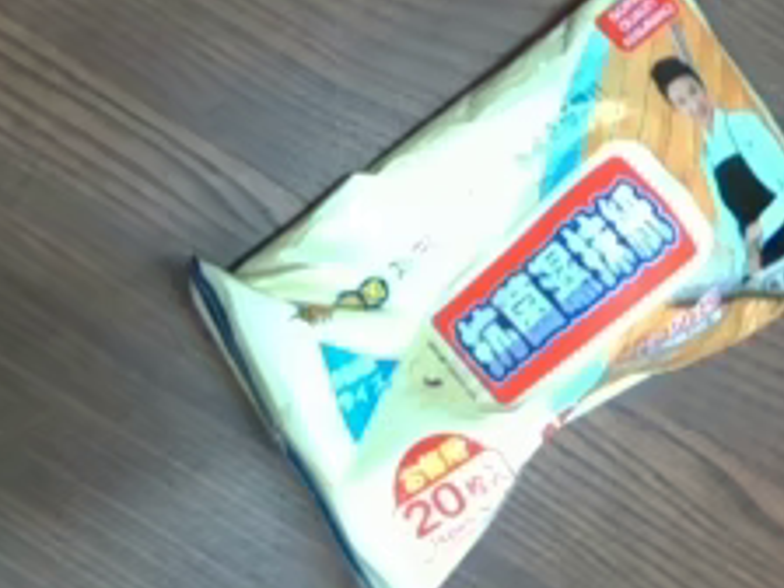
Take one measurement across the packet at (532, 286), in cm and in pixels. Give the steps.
Actual size ≈ 19.6 cm
Endpoints: (290, 454), (767, 124)
Apparent size = √((767 - 290)² + (454 - 124)²) = 580 px
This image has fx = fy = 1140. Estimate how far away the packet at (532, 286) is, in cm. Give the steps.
Depth = focal length × actual size / apparent size = 1140 × 19.6 / 580 = 38.5 cm
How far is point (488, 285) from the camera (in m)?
0.372
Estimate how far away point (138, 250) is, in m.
0.388
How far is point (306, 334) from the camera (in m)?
0.358
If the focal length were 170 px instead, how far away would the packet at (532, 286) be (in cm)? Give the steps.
Depth = focal length × actual size / apparent size = 170 × 19.6 / 580 = 5.7 cm
